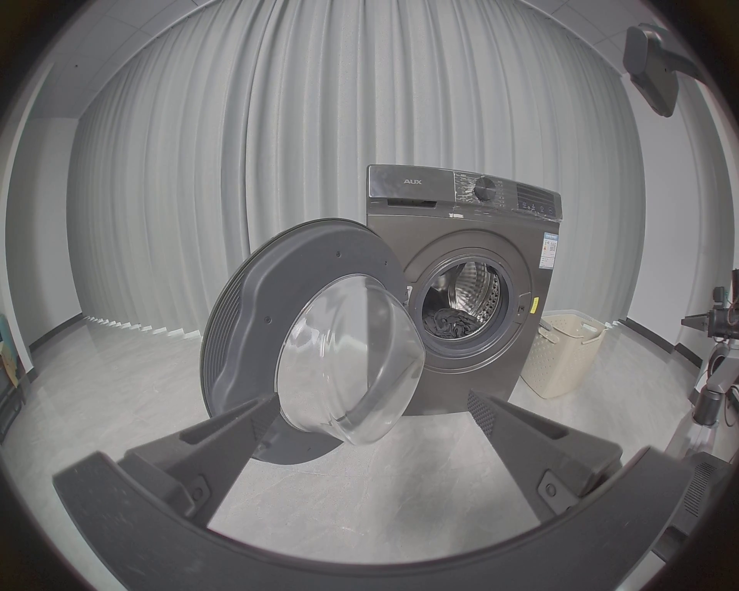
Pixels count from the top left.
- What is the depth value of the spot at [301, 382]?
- Looks like 23.4 centimetres.
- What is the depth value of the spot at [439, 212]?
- Looks like 45.3 centimetres.
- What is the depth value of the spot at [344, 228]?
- Looks like 27.6 centimetres.
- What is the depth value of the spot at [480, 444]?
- Looks like 55.0 centimetres.
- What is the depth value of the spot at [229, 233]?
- Looks like 94.3 centimetres.
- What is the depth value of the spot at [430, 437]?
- Looks like 60.7 centimetres.
